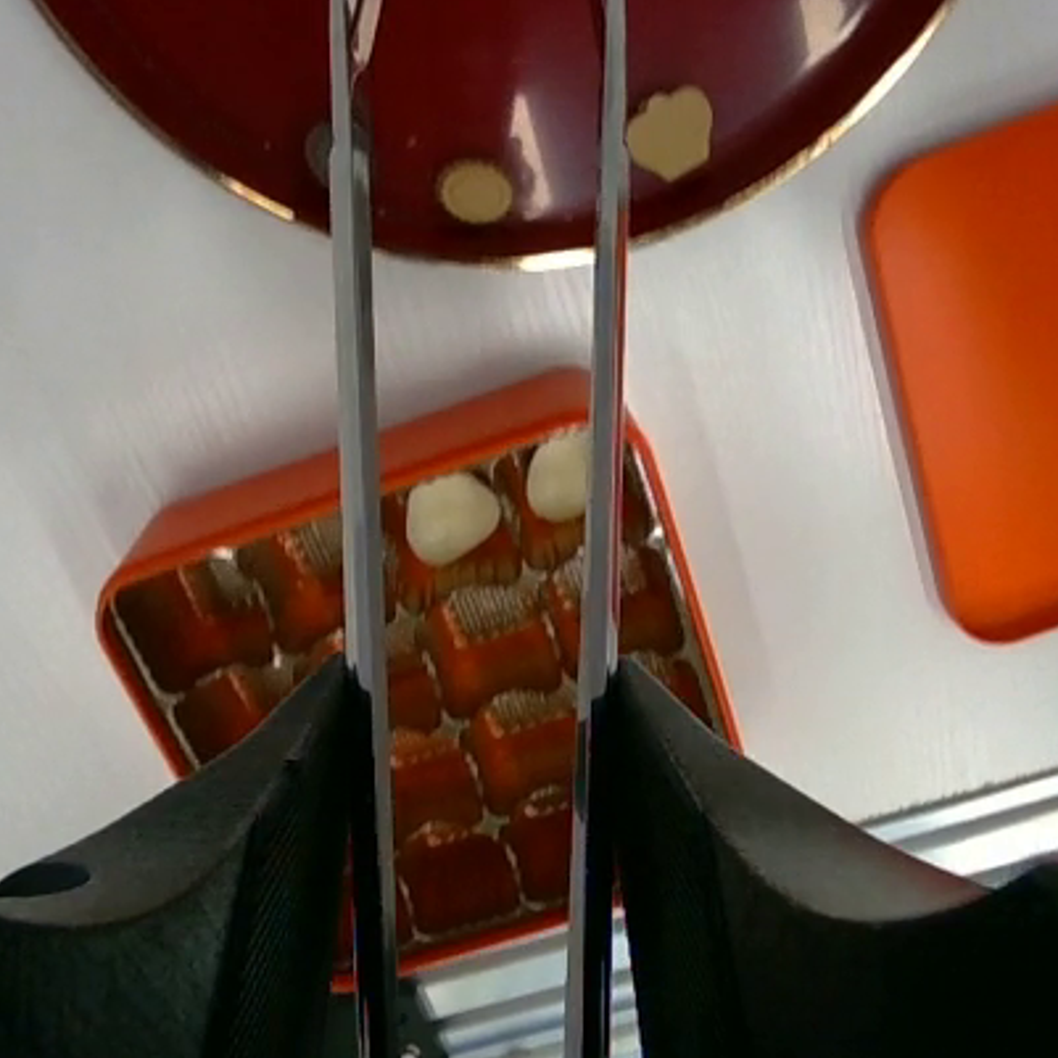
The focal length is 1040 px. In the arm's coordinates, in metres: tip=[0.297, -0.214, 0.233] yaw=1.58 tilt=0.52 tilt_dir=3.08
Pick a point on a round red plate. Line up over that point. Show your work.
Round red plate: pixel (779, 14)
Going straight down, the gripper lands at: (461, 379)
Error right in the picture ≈ 0.097 m
Error up in the picture ≈ 0.112 m
Picture right, in the arm's axes = (cos(yaw), sin(yaw)) = (cos(1.58), sin(1.58)) = (-0.009, 1.000)
Picture up, in the arm's axes = (-sin(yaw), cos(yaw)) = (-1.000, -0.009)
Move = error right × picture right + error up × picture up = 0.097 × (-0.009, 1.000) + 0.112 × (-1.000, -0.009) = (-0.113, 0.096) m
New position = tip + move = (0.297, -0.214) + (-0.113, 0.096) = (0.184, -0.118) m
Length of the move = √((-0.113)² + 0.096²) = 0.148 m
Lined up before the move (within 0.02 m)? 0.148 ≥ 0.02, so no
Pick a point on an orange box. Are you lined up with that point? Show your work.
Orange box: pixel (241, 560)
Going straight down, the gripper lands at: (461, 379)
Error right in the picture ≈ -0.075 m
Error up in the picture ≈ -0.056 m
Picture right, in the arm's axes = (cos(yaw), sin(yaw)) = (cos(1.58), sin(1.58)) = (-0.009, 1.000)
Picture up, in the arm's axes = (-sin(yaw), cos(yaw)) = (-1.000, -0.009)
Move = error right × picture right + error up × picture up = -0.075 × (-0.009, 1.000) + (-0.056) × (-1.000, -0.009) = (0.057, -0.074) m
New position = tip + move = (0.297, -0.214) + (0.057, -0.074) = (0.354, -0.288) m
Length of the move = √(0.057² + (-0.074)²) = 0.093 m
Lined up (within 0.02 m)? 0.093 ≥ 0.02, so no
